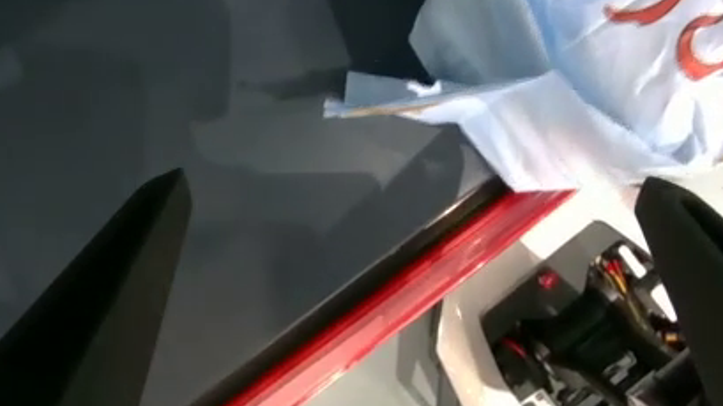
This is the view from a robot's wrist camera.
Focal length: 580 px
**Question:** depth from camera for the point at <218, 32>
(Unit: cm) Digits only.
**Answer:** 21.2

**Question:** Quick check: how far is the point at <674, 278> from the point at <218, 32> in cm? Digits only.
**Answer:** 16.8

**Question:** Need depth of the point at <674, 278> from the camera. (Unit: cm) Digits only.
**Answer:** 11.4

